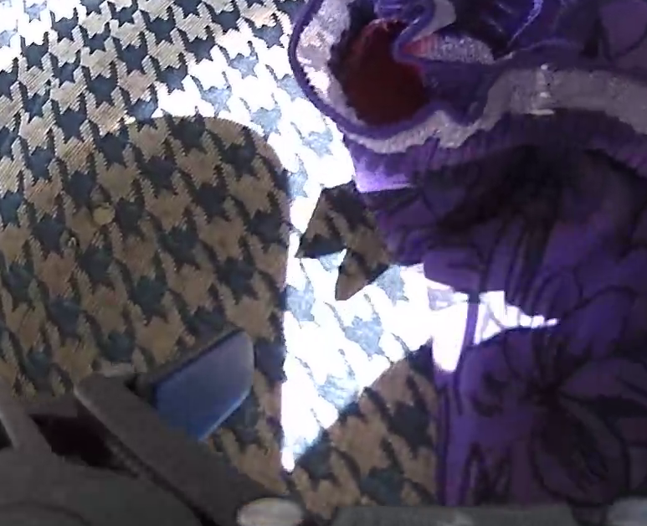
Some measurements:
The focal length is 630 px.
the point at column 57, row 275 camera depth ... 22 centimetres
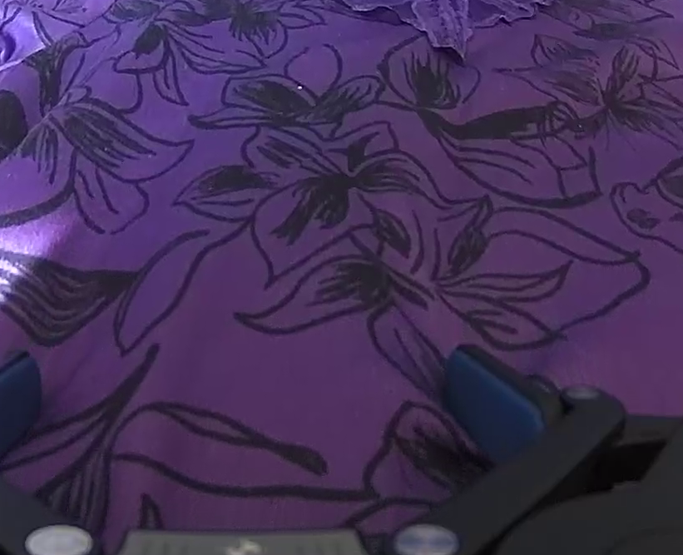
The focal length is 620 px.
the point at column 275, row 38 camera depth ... 30 centimetres
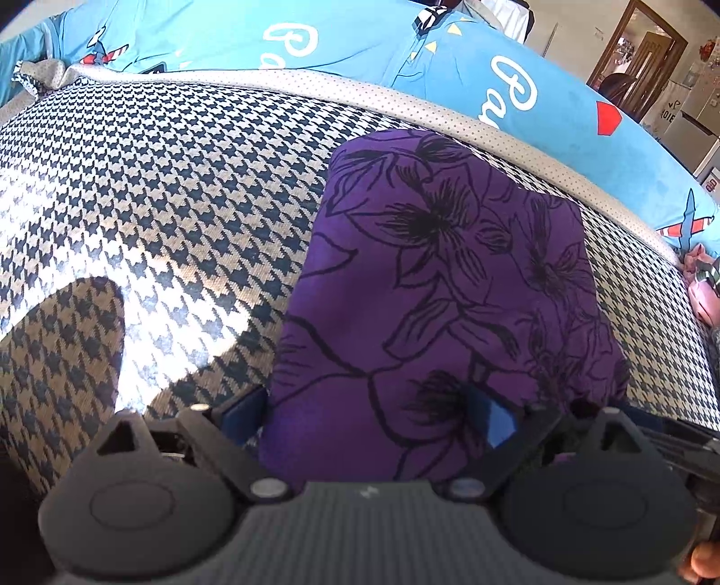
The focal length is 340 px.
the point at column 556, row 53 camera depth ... 259 centimetres
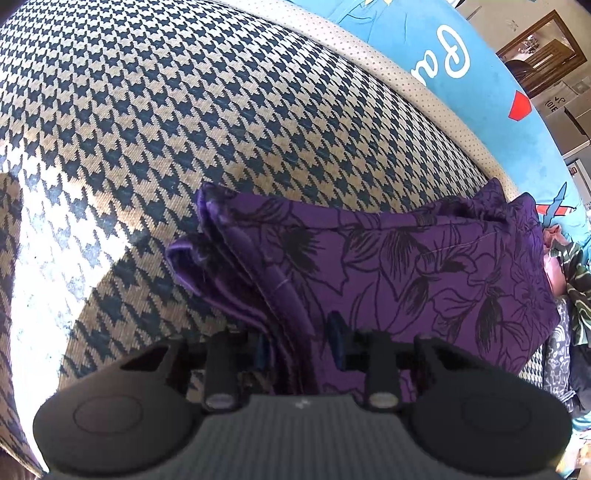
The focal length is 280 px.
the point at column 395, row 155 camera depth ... 29 centimetres
